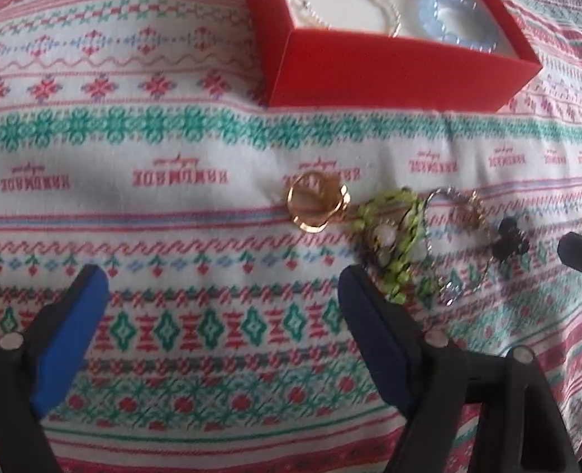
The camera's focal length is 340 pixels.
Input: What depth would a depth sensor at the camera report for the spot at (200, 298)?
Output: 134 mm
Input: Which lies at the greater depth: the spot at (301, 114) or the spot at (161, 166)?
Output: the spot at (301, 114)
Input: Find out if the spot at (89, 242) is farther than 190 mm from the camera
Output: no
